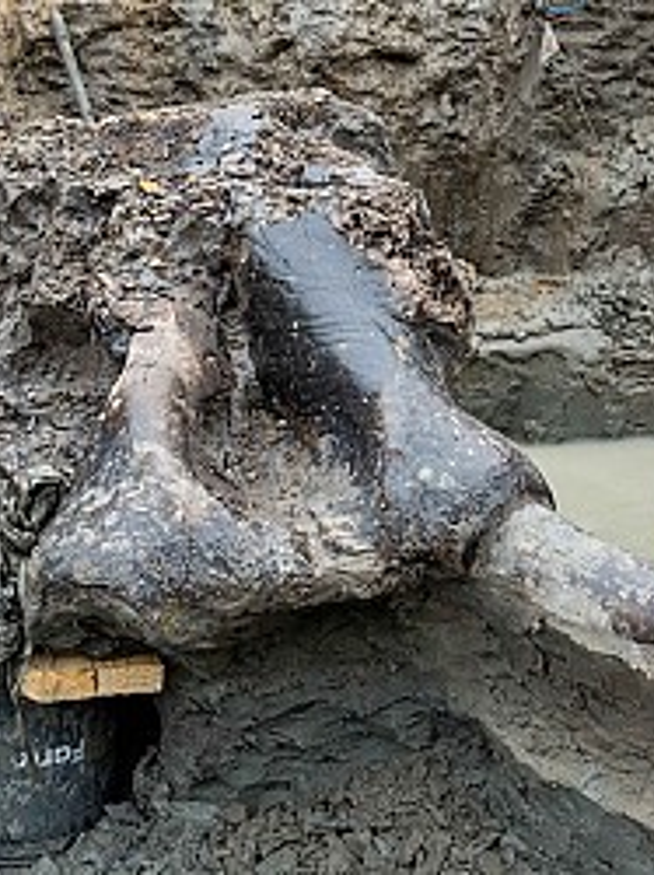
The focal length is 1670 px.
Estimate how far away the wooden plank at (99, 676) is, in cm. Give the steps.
Endpoints: (14, 678), (165, 678)
Real span ≈ 20.8 cm
Span in the image = 165 - 14 = 151 px
Depth = focal length · real span / span in the image = 1670 · 20.8 / 151 = 230.0 cm
